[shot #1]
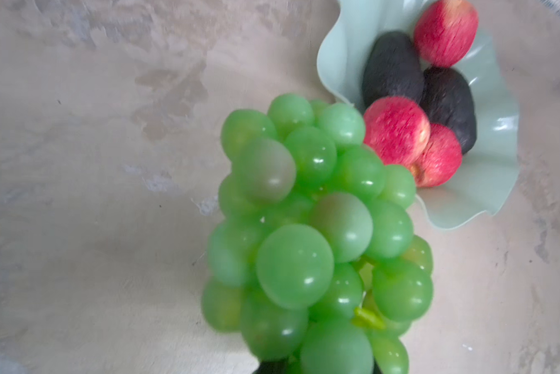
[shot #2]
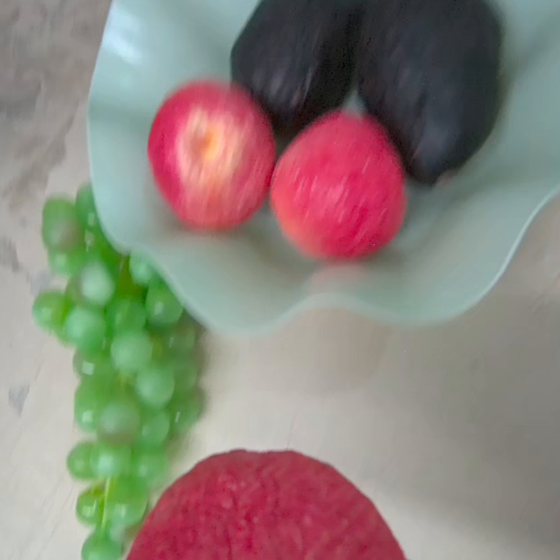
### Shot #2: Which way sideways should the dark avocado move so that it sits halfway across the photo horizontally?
Left.

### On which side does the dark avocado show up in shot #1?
Right.

